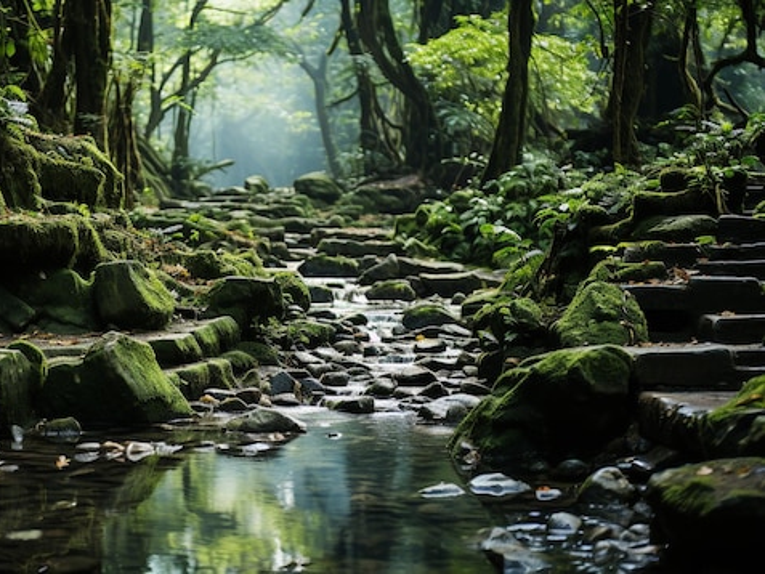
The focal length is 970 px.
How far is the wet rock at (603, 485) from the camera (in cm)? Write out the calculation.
Edge pixels: (577, 490), (637, 490)
True size ≈ 29.9 cm
Apparent size = 637 − 577 = 60 px
Depth = focal length × true size ÷ apparent size = 970 × 29.9 ÷ 60 = 483.4 cm
